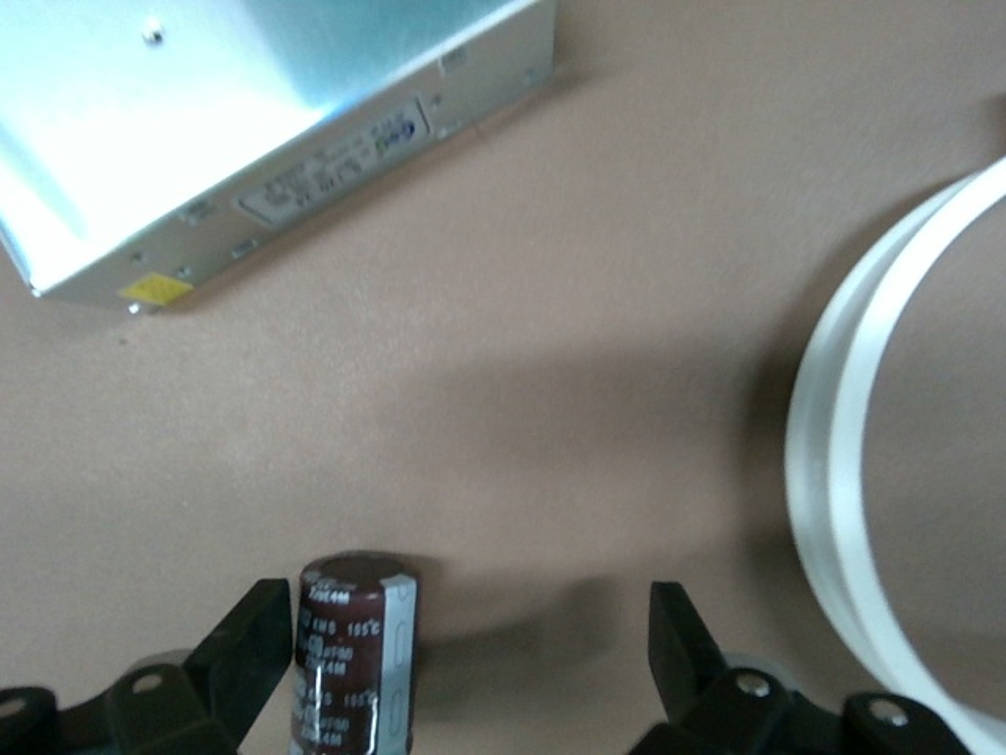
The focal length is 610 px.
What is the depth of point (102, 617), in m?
0.169
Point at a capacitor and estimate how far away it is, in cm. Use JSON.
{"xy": [354, 659], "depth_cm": 13.6}
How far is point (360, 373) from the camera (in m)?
0.166
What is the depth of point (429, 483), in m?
0.165
